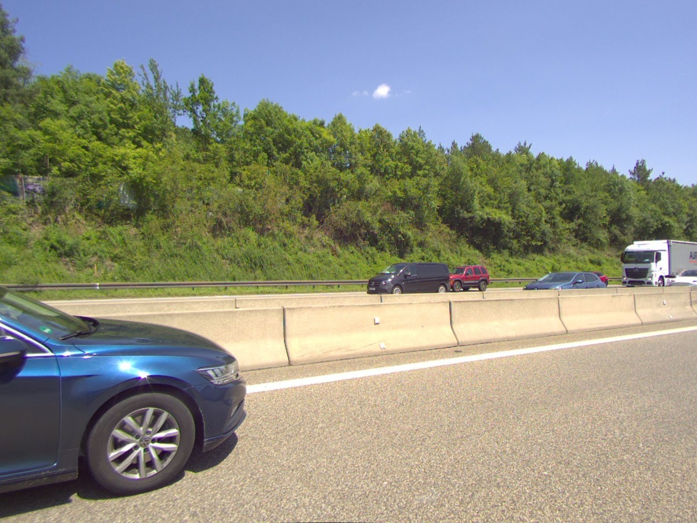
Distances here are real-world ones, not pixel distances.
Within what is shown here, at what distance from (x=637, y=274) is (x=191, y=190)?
38.1m

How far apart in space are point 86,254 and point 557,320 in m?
28.3

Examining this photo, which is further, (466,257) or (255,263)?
(466,257)

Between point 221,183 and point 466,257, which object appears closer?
point 221,183

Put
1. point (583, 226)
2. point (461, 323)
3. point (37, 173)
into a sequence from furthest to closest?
point (583, 226)
point (37, 173)
point (461, 323)

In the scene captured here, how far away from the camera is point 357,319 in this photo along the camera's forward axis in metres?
7.17

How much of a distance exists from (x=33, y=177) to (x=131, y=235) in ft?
24.5

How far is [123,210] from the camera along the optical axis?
3282 centimetres

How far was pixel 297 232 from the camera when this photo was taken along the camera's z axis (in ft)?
125

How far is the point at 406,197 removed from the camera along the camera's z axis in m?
46.7

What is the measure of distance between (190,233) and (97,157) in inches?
364

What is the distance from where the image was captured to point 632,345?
8.39 metres

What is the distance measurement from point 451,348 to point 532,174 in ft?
188

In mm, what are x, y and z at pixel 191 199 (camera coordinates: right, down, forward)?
(-12770, -4855, 34361)

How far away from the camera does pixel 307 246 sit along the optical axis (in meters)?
38.4

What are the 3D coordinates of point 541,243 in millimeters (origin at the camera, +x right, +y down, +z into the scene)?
(25030, -2278, 56939)

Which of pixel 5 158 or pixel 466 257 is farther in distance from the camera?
pixel 466 257

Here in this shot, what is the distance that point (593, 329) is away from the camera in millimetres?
10304

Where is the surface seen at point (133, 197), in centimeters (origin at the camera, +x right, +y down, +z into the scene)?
(-1722, -491, 3367)

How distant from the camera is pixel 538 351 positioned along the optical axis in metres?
7.61

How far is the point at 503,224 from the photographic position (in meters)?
51.2

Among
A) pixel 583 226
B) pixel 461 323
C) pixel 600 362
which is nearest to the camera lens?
pixel 600 362

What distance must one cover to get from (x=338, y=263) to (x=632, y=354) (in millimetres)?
30154
